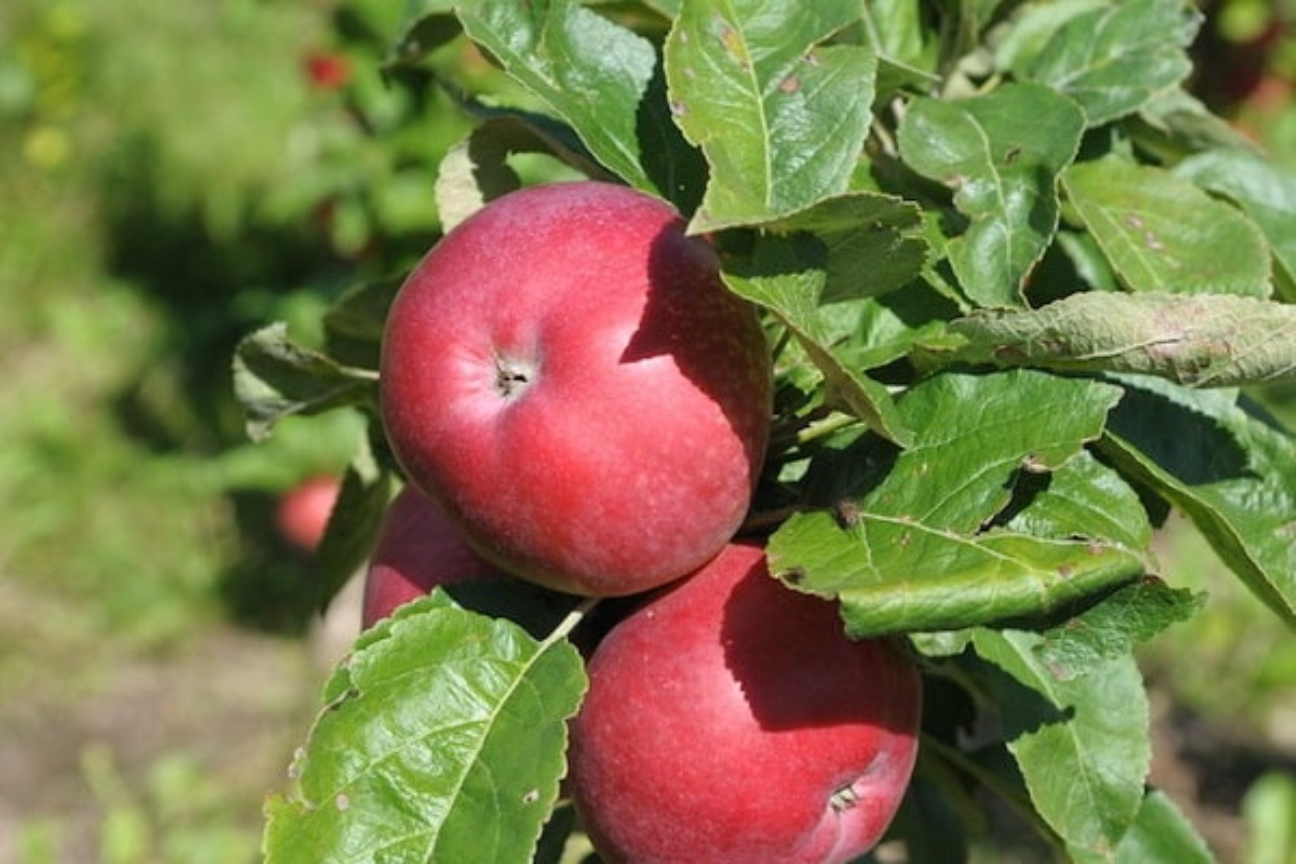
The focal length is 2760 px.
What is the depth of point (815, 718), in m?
0.51
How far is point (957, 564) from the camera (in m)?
0.47
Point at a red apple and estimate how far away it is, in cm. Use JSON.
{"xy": [579, 389], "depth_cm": 49.3}
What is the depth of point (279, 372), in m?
0.58
